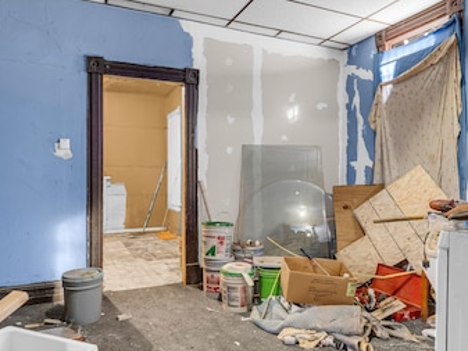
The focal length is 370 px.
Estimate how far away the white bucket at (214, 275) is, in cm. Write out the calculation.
Opposite edges: (226, 258), (214, 298)
Physical size ≈ 38.9 cm
Size in the image = √((226 - 214)² + (298 - 258)²) = 42 px
Distance from the camera = focal length · physical size / size in the image = 370 · 38.9 / 42 = 342.7 cm
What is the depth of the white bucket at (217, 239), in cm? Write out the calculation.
Opposite edges: (217, 220), (217, 258)
Physical size ≈ 35.7 cm
Size in the image = 258 - 220 = 38 px
Distance from the camera = focal length · physical size / size in the image = 370 · 35.7 / 38 = 347.6 cm
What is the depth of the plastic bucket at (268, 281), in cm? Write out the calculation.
Opposite edges: (263, 267), (263, 299)
Physical size ≈ 26.7 cm
Size in the image = 299 - 267 = 32 px
Distance from the camera = focal length · physical size / size in the image = 370 · 26.7 / 32 = 308.7 cm
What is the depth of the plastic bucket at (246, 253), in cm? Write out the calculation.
Opposite edges: (232, 251), (264, 253)
Physical size ≈ 31.5 cm
Size in the image = √((264 - 232)² + (253 - 251)²) = 32 px
Distance from the camera = focal length · physical size / size in the image = 370 · 31.5 / 32 = 364.2 cm
